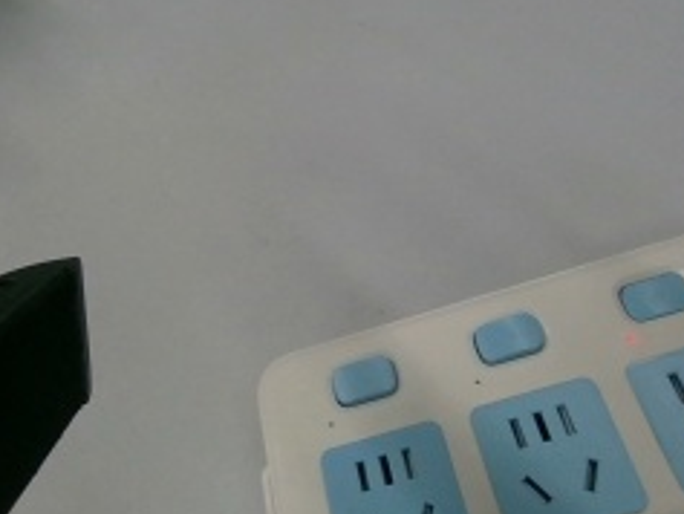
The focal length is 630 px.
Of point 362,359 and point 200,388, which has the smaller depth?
That's point 362,359.
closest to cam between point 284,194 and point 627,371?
Point 627,371, I think.
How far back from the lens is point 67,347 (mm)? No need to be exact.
86 millimetres from the camera.
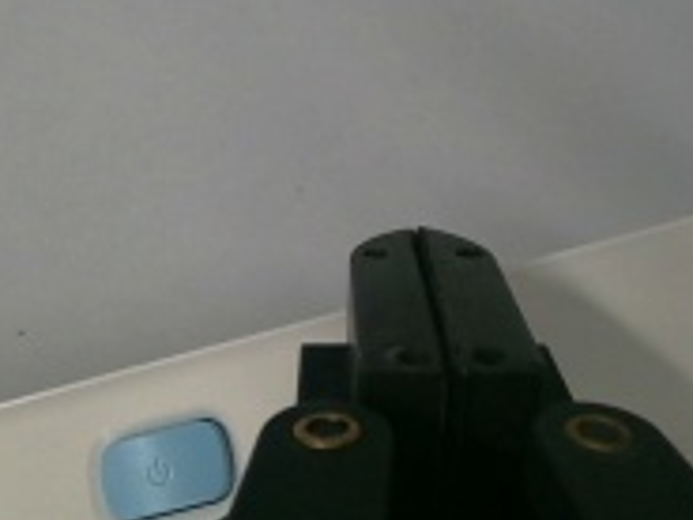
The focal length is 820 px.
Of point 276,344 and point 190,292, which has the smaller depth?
That's point 276,344.
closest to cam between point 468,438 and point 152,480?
Point 468,438, I think.
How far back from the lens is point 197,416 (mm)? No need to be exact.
113 millimetres from the camera.
